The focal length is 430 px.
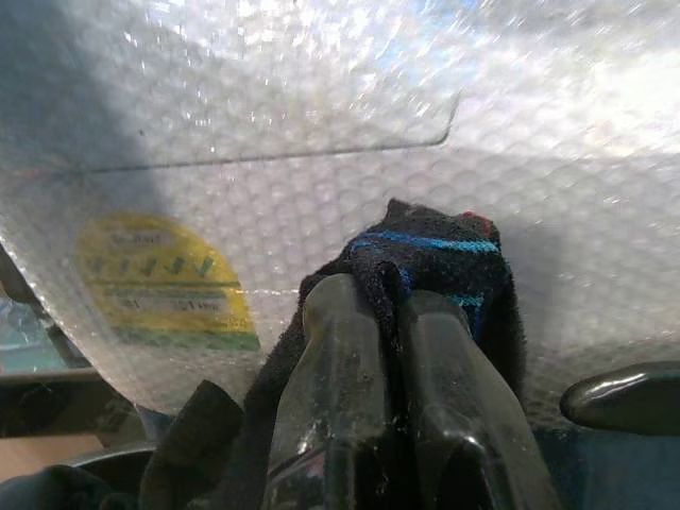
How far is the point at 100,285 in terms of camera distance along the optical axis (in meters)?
0.191

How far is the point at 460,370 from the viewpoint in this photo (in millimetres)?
64

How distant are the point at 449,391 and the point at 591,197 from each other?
122 mm

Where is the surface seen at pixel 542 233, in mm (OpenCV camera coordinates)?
(73, -6, 158)

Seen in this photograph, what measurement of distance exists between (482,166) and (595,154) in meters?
0.037

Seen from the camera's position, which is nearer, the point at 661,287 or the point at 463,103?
the point at 463,103

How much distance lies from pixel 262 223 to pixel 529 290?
0.355ft

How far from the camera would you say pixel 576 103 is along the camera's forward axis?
13.7 cm

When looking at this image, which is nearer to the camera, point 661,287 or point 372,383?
point 372,383

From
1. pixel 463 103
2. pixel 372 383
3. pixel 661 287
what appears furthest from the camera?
pixel 661 287

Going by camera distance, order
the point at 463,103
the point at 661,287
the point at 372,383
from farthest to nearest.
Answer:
the point at 661,287, the point at 463,103, the point at 372,383

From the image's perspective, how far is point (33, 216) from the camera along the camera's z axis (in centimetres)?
17.3

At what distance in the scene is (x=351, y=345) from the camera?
0.068m

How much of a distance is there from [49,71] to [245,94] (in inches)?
2.57

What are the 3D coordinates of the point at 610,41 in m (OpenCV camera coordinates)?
(0.079, -0.061, 0.128)

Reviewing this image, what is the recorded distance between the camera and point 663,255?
162 mm

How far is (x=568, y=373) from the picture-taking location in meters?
0.196

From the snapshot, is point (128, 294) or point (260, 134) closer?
point (260, 134)

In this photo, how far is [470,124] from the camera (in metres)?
0.142

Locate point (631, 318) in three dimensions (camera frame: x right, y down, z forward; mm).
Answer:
(120, 29, 179)

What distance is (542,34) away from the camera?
128mm

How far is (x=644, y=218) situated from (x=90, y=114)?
0.199 m

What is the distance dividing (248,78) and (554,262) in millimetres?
129
